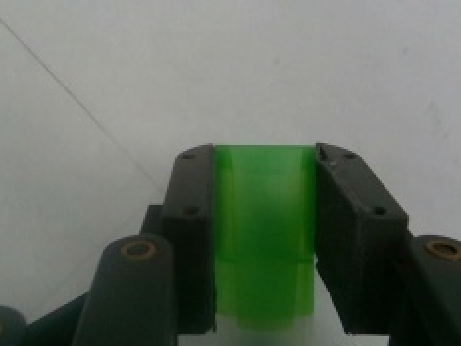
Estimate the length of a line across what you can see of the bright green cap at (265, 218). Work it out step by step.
Physical size: about 4.0 cm
Endpoints: (265, 146), (265, 329)
Size in the image = 329 - 146 = 183 px
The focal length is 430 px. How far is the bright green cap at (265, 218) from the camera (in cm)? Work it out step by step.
Depth = focal length * physical size / size in the image = 430 * 4.0 / 183 = 9.4 cm
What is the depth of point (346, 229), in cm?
7.9
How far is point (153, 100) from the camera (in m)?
0.152
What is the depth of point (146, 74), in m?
0.154
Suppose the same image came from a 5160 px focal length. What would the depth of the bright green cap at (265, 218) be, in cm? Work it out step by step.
Depth = focal length * physical size / size in the image = 5160 * 4.0 / 183 = 112.8 cm
